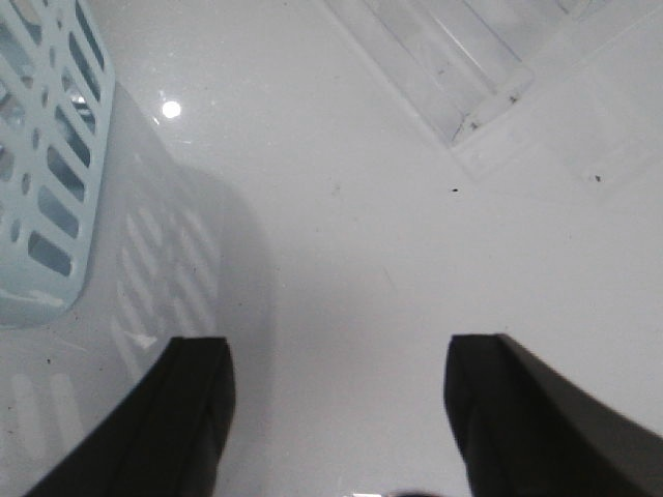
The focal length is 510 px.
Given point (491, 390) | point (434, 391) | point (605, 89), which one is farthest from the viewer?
point (605, 89)

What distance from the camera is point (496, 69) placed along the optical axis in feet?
1.11

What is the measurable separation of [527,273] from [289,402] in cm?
15.4

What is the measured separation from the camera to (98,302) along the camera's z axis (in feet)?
0.93

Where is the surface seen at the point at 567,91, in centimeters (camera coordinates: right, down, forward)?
(15.6, -9.4, 33.5)

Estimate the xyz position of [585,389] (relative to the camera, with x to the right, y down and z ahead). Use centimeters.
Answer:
(14.0, 8.4, 28.0)

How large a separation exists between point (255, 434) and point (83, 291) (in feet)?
0.40

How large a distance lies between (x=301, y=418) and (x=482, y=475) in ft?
0.63

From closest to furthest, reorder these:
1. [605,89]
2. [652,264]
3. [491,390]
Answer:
[491,390]
[652,264]
[605,89]

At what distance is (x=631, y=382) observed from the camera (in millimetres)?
283

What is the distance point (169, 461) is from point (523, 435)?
56 mm

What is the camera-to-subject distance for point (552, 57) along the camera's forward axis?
0.34 meters

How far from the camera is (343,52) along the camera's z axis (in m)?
0.34

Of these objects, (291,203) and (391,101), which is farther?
(391,101)

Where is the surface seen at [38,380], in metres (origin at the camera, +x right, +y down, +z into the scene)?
(-0.151, 0.075, 0.269)

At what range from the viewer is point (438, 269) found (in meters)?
0.30

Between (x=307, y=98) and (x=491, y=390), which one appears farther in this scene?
(x=307, y=98)

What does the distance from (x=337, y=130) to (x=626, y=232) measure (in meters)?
0.18

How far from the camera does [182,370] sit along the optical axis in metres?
0.10

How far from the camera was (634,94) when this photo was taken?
337 mm

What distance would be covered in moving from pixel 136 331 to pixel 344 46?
220 millimetres

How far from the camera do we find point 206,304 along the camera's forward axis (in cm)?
28.5

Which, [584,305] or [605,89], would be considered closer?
[584,305]
